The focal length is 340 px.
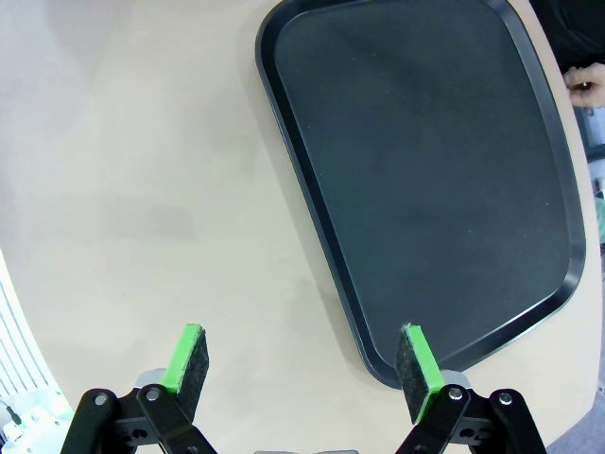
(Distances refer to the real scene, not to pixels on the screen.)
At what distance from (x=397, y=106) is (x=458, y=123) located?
5.6 centimetres

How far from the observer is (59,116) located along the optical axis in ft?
0.742

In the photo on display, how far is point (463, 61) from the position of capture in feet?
0.826

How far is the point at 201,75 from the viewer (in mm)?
236

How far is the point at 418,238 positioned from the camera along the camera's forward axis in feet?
0.859

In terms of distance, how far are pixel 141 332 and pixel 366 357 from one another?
18.4 cm

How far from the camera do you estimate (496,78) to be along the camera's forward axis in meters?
0.256

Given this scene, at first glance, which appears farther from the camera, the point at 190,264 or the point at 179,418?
the point at 190,264

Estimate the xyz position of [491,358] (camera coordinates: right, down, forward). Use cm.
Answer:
(18.5, 12.3, 28.7)

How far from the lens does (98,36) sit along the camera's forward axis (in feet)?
0.729

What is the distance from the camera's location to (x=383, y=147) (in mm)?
252

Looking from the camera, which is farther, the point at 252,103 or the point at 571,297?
the point at 571,297

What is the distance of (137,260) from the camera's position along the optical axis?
24.6 centimetres

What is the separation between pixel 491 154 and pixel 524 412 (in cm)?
24.5

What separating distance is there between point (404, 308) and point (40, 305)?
1.060 ft

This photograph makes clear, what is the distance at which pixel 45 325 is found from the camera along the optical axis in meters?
0.242

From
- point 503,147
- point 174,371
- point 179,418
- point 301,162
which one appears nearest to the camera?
point 179,418

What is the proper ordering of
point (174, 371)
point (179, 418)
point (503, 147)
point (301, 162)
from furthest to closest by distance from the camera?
1. point (503, 147)
2. point (301, 162)
3. point (174, 371)
4. point (179, 418)

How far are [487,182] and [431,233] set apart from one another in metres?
0.071

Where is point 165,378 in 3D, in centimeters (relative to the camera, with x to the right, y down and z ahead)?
(-4.5, 4.6, 9.7)

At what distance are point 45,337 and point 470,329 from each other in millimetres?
392

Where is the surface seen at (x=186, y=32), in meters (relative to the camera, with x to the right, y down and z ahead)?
(-0.095, -0.163, 0.231)
